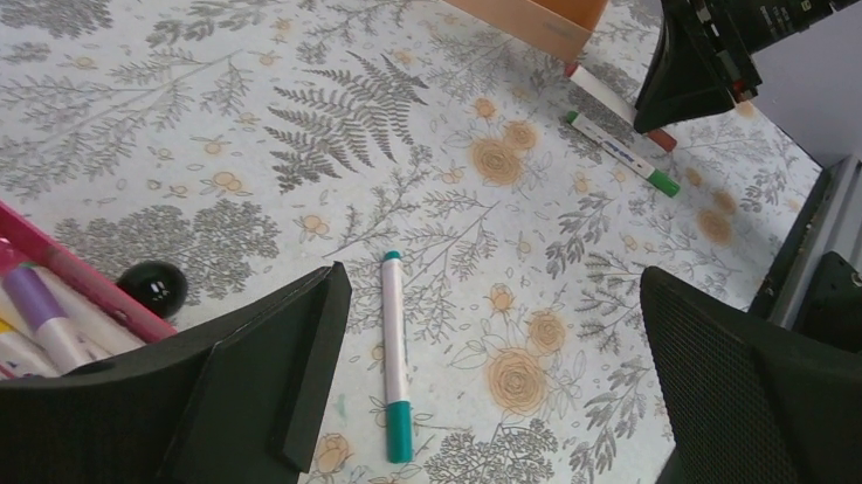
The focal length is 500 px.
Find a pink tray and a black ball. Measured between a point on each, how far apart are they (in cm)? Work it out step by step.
Pink tray: pixel (82, 279), depth ≈ 22.7 cm
Black ball: pixel (152, 287), depth ≈ 23.7 cm
Difference in the image plane ≈ 2.6 cm
Depth difference = 23.7 − 22.7 = 1.0 cm
Total distance = √(difference in the image plane² + depth difference²) = √(2.6² + 1.0²) = 2.8 cm
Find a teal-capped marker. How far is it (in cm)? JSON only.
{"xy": [393, 357], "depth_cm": 28.8}
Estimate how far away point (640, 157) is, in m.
0.479
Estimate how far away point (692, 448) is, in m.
0.107
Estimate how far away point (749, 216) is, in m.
0.500
